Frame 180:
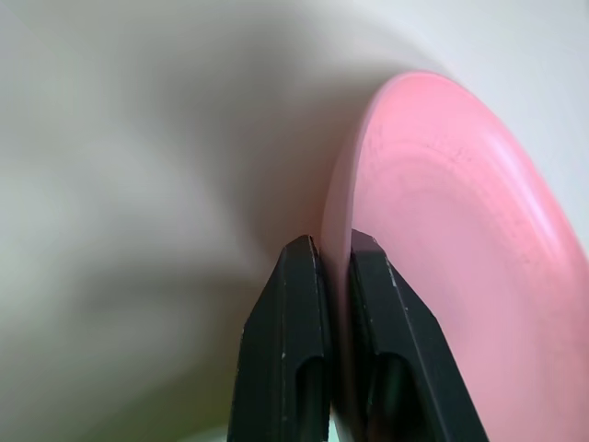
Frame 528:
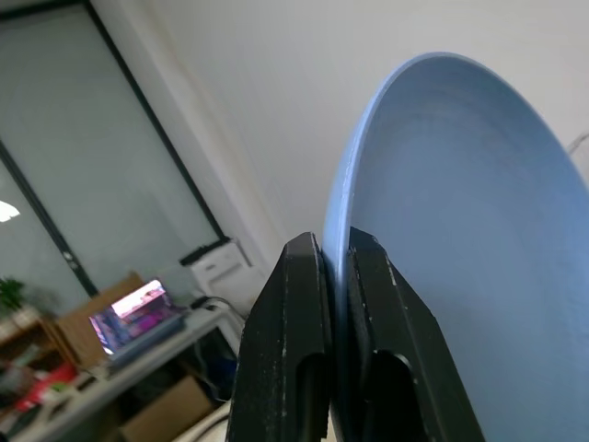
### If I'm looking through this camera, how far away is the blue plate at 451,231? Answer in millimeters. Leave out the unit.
152

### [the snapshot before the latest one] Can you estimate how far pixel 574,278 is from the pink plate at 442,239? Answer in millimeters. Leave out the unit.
106

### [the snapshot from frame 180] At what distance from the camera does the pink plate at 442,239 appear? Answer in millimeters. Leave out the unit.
158

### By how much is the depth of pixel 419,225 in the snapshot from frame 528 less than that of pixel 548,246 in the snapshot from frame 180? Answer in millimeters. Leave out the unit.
64

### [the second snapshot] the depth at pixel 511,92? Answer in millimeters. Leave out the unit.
166

